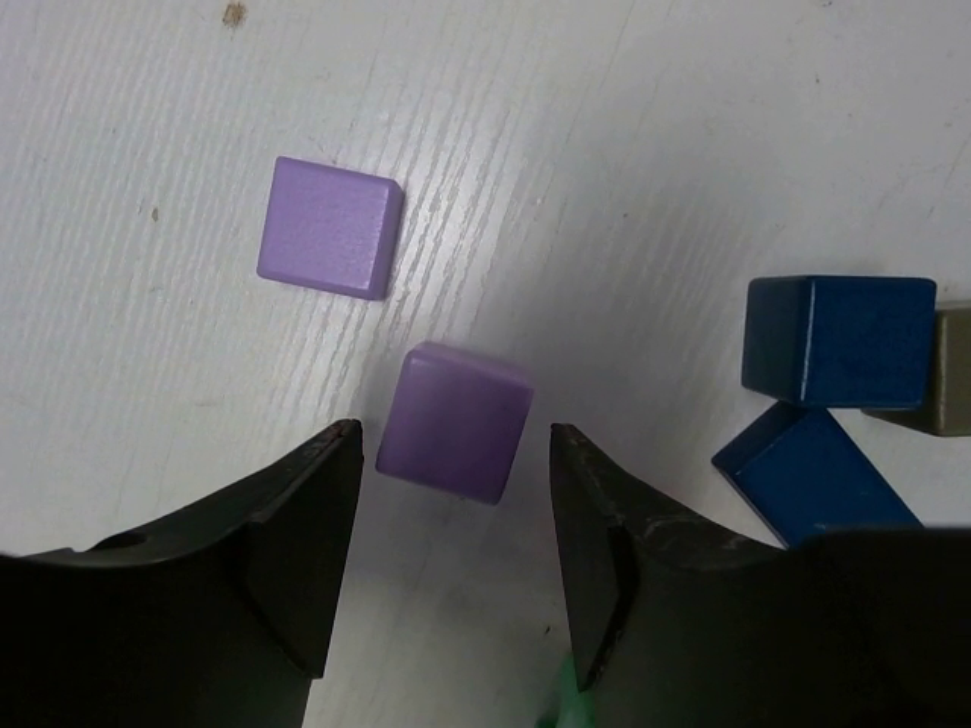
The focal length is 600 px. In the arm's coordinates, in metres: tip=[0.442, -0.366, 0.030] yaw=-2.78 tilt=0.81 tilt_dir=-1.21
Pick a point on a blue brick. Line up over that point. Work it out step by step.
Blue brick: at (830, 340)
Spot straight below the gripper: (452, 436)
Offset right in the picture: about 0.084 m
Offset up in the picture: about 0.025 m
Picture right, in the arm's axes = (cos(yaw), sin(yaw)) = (cos(-2.78), sin(-2.78)) = (-0.935, -0.354)
Picture up, in the arm's axes = (-sin(yaw), cos(yaw)) = (0.354, -0.935)
Move = offset right * picture right + offset up * picture up = 0.084 * (-0.935, -0.354) + 0.025 * (0.354, -0.935) = (-0.070, -0.053) m
Goal = tip + move = (0.442, -0.366) + (-0.070, -0.053) = (0.372, -0.419) m
Distance to move = sqrt((-0.070)^2 + (-0.053)^2) = 0.088 m
Lined up to begin with (within 0.02 m)? 0.088 >= 0.02, so no
